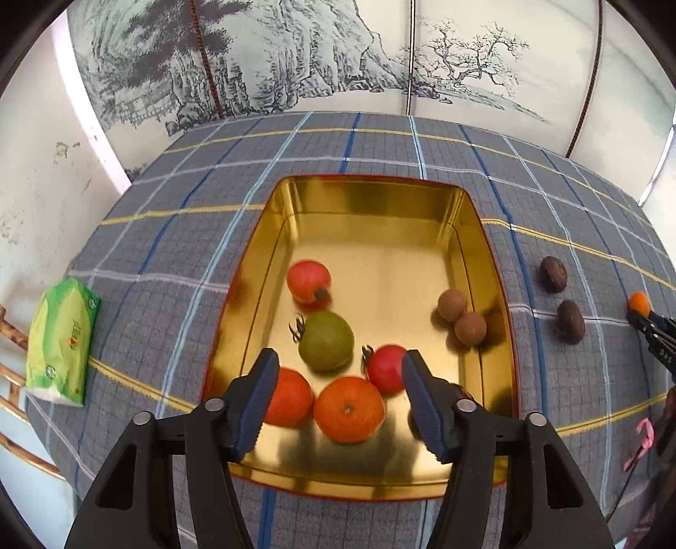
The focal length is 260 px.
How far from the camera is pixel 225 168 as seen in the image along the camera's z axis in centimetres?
33.9

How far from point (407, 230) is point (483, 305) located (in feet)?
0.349

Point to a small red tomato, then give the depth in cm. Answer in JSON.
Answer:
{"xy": [387, 368], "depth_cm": 14.8}

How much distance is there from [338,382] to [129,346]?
195 millimetres

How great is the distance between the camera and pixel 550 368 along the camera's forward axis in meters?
0.158

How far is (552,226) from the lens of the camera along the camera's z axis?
9.84 inches

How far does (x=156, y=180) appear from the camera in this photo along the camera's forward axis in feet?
1.154

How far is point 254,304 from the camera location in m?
0.193

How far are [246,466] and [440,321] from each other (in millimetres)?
178

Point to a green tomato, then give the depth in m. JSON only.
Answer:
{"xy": [326, 346], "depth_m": 0.154}

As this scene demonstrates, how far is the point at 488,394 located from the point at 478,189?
0.831 ft

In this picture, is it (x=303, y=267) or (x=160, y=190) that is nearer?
(x=303, y=267)

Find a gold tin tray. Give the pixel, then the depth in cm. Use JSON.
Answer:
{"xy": [372, 203], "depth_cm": 24.1}

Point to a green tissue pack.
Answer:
(61, 342)

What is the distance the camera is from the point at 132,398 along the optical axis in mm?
155

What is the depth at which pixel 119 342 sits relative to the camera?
17.4 centimetres

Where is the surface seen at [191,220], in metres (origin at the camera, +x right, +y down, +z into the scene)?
(-0.182, -0.081, 0.275)

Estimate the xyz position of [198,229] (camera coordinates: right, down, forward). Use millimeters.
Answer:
(-163, -66, 265)

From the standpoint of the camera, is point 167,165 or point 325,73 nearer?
point 167,165

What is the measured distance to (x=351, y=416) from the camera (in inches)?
5.01

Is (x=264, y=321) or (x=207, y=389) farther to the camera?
(x=264, y=321)
